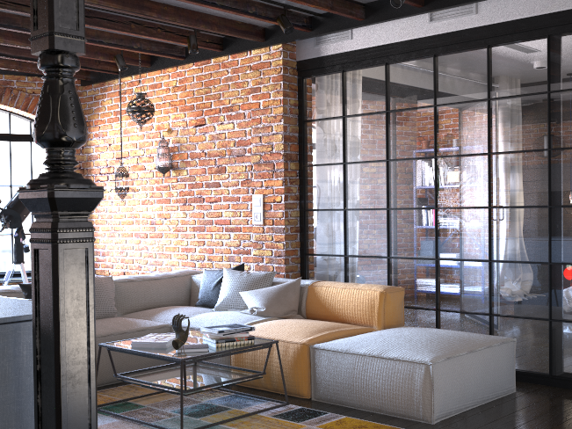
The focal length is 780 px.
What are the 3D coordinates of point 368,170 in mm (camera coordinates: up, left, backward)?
(342, -651, -6163)

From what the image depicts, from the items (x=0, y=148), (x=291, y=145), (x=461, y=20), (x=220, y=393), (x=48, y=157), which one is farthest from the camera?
(x=0, y=148)

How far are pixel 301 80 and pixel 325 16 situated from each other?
0.66 m

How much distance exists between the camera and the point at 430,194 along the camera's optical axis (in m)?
5.79

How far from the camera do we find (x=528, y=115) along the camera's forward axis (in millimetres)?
5274

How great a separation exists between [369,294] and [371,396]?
1091 millimetres

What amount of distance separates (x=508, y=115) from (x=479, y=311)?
138 cm

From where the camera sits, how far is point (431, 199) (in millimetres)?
5782

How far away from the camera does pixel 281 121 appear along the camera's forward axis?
6513 millimetres

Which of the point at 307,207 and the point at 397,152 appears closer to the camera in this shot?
the point at 397,152

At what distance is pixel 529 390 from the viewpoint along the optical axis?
16.6 ft

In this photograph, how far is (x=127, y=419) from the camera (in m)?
4.35

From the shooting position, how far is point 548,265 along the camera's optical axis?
517 centimetres

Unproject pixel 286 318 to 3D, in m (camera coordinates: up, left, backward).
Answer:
(-0.76, 0.00, -5.70)

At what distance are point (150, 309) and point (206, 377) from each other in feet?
5.75

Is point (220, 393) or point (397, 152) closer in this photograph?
point (220, 393)

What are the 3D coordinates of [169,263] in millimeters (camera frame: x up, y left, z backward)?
(-473, 1132, -7522)

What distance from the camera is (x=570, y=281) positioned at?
5086 mm

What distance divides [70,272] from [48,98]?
1.78ft

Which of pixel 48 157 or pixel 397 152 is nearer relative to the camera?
pixel 48 157

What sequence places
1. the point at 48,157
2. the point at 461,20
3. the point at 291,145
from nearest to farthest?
the point at 48,157 < the point at 461,20 < the point at 291,145

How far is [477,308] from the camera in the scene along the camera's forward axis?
218 inches

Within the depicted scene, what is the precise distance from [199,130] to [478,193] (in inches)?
110
